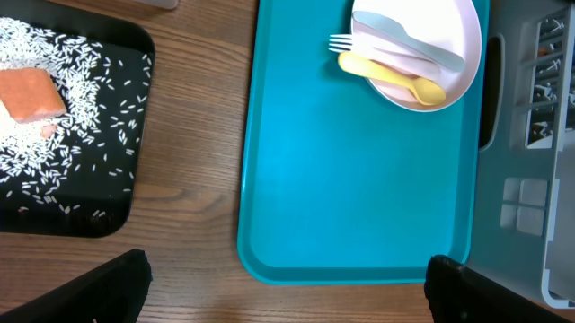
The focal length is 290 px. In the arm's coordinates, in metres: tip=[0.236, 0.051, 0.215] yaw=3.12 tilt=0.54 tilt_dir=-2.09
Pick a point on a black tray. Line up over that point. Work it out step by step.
Black tray: pixel (92, 189)
Where the gripper would land: (230, 195)
Gap right in the picture ≈ -0.128 m
Gap up in the picture ≈ 0.008 m
Picture right, in the arm's axes = (cos(yaw), sin(yaw)) = (cos(3.12), sin(3.12)) = (-1.000, 0.022)
Picture up, in the arm's axes = (-sin(yaw), cos(yaw)) = (-0.022, -1.000)
Move = gap right × picture right + gap up × picture up = -0.128 × (-1.000, 0.022) + 0.008 × (-0.022, -1.000) = (0.128, -0.011) m
Goal = tip + move = (0.236, 0.051) + (0.128, -0.011) = (0.364, 0.040) m
Length of the move = √(0.128² + (-0.011)²) = 0.128 m
Lined up before moving (within 0.02 m)? 0.128 ≥ 0.02, so no
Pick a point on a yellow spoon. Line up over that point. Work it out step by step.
Yellow spoon: pixel (428, 92)
Where the gripper would land: (230, 195)
Gap right in the picture ≈ 0.233 m
Gap up in the picture ≈ 0.122 m
Picture right, in the arm's axes = (cos(yaw), sin(yaw)) = (cos(3.12), sin(3.12)) = (-1.000, 0.022)
Picture up, in the arm's axes = (-sin(yaw), cos(yaw)) = (-0.022, -1.000)
Move = gap right × picture right + gap up × picture up = 0.233 × (-1.000, 0.022) + 0.122 × (-0.022, -1.000) = (-0.236, -0.117) m
Goal = tip + move = (0.236, 0.051) + (-0.236, -0.117) = (0.000, -0.066) m
Length of the move = √((-0.236)² + (-0.117)²) = 0.263 m
Lined up before moving (within 0.02 m)? 0.263 ≥ 0.02, so no
